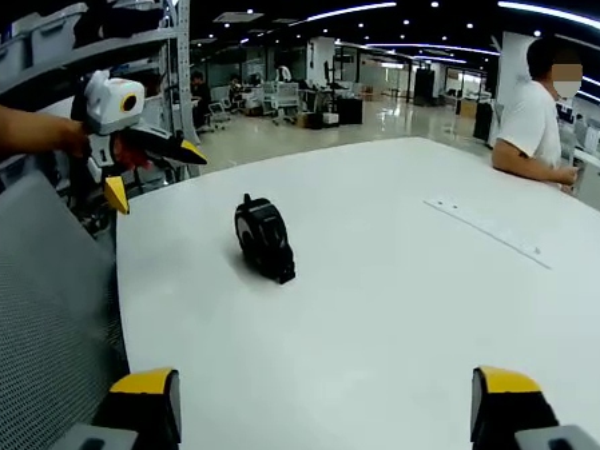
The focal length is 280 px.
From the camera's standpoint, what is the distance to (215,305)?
1.034ft

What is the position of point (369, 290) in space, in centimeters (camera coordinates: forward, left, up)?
(32.9, -8.4, -7.9)

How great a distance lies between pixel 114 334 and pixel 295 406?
250 mm

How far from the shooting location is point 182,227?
47.9 centimetres

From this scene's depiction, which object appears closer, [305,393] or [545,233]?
[305,393]

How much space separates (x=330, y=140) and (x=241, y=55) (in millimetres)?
3464

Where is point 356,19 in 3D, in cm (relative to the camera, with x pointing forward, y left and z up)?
(471.9, -105.0, 436.2)

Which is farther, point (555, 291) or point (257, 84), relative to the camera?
point (257, 84)

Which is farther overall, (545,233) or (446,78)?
(446,78)

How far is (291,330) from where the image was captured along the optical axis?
0.922 feet

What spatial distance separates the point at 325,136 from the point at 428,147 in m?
3.082

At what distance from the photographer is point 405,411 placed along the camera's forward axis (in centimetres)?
19.0

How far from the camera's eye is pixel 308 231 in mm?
450

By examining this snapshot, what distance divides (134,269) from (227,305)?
0.181 meters

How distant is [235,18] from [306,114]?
2.692 m

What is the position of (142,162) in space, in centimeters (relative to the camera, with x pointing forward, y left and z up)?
(34.8, 22.3, 9.0)

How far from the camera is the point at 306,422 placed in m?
0.190

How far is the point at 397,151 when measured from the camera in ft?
2.884

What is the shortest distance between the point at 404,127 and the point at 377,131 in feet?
1.535

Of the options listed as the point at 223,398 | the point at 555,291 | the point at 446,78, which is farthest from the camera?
the point at 446,78

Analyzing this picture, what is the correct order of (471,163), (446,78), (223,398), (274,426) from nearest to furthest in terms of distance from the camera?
(274,426), (223,398), (471,163), (446,78)

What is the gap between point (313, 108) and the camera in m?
4.760

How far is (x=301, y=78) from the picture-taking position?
5443 millimetres
